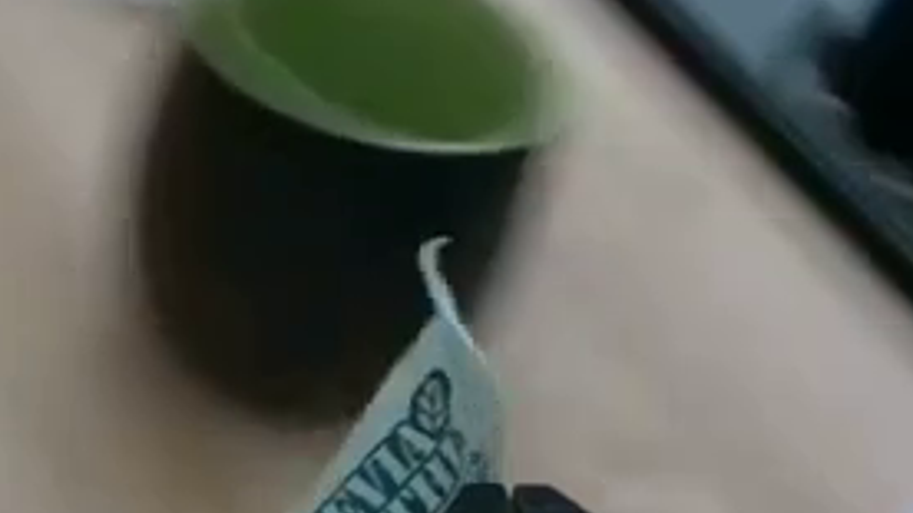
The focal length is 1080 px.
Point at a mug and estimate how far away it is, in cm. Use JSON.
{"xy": [352, 124], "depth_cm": 21.2}
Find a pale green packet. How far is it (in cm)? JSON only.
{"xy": [418, 451], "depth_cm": 11.9}
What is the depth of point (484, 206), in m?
0.229
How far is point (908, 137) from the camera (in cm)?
206.2
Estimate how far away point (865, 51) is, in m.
1.996
